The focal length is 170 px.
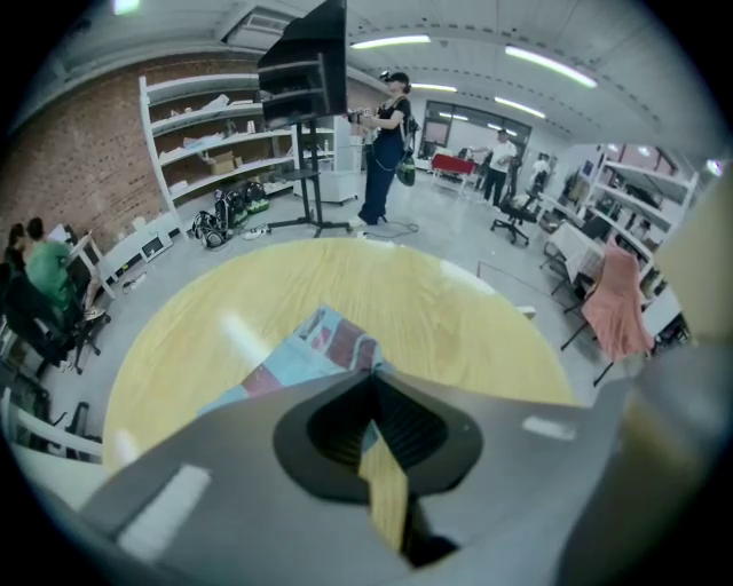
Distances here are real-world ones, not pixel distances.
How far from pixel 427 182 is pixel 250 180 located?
3938mm

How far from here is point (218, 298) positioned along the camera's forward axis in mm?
189

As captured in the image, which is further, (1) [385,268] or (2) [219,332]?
(1) [385,268]

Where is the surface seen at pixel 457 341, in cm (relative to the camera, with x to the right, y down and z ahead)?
(9.9, 6.4, 17.5)

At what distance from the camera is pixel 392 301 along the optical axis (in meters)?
0.21

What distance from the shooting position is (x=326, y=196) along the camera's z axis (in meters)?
2.20

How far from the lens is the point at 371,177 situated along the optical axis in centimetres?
151.8

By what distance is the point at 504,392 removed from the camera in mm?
135

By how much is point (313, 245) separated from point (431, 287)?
0.643 ft

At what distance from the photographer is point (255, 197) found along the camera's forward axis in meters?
1.89

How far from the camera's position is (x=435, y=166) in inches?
125.63

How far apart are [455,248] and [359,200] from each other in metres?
1.56

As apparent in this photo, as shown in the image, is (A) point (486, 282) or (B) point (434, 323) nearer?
(B) point (434, 323)

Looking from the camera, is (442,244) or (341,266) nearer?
(341,266)

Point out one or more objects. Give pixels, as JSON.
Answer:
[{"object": "wrapper", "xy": [306, 349]}]

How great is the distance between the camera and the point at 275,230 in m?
1.69

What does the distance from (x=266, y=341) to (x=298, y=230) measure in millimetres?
1785

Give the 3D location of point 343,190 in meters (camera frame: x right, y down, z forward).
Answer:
(-0.342, -1.258, 2.138)
